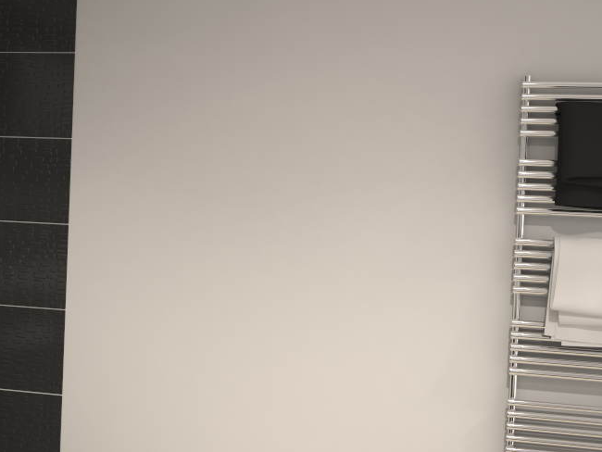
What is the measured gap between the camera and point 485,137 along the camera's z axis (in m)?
2.43

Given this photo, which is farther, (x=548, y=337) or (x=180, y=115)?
(x=180, y=115)

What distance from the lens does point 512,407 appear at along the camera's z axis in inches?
95.2

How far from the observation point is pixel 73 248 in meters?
2.65

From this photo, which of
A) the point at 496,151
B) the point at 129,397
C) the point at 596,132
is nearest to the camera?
the point at 596,132

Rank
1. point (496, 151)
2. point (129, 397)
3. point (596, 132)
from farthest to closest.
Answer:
1. point (129, 397)
2. point (496, 151)
3. point (596, 132)

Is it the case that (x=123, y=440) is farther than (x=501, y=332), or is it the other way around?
(x=123, y=440)

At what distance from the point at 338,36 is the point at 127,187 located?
2.69 feet

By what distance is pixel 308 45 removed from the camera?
8.23 feet

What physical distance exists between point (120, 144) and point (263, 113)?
0.48m

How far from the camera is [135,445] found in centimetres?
264

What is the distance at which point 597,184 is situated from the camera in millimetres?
2278

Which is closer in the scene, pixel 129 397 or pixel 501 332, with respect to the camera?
pixel 501 332

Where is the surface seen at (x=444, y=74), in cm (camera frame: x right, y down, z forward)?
(42, -45, 245)

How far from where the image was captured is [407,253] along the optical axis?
248cm

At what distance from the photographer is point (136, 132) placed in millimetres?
2606

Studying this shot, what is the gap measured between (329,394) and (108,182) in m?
0.97

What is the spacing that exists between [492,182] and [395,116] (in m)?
0.35

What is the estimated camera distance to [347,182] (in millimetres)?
2502

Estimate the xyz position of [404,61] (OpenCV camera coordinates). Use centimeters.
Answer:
(31, -49, 246)

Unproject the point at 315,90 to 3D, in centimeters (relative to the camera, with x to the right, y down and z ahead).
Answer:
(4, -42, 251)

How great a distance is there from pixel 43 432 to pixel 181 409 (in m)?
0.49

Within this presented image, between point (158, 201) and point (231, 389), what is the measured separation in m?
0.64
